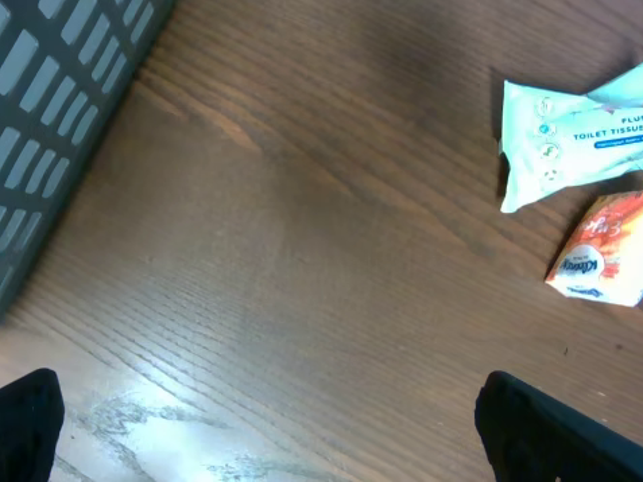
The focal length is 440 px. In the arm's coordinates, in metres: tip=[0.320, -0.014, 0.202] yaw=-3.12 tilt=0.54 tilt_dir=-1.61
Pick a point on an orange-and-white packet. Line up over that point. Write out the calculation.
Orange-and-white packet: at (624, 237)
Where the gripper would land: (255, 315)
Offset right in the image ≈ 0.225 m
Offset up in the image ≈ 0.052 m
Image right, in the arm's axes = (cos(yaw), sin(yaw)) = (cos(-3.12), sin(-3.12)) = (-1.000, -0.022)
Image up, in the arm's axes = (-sin(yaw), cos(yaw)) = (0.022, -1.000)
Move = offset right × image right + offset up × image up = 0.225 × (-1.000, -0.022) + 0.052 × (0.022, -1.000) = (-0.224, -0.057) m
Target = tip + move = (0.320, -0.014) + (-0.224, -0.057) = (0.096, -0.071) m
Length of the move = √((-0.224)² + (-0.057)²) = 0.231 m
Lined up before moving (within 0.02 m)? 0.231 ≥ 0.02, so no
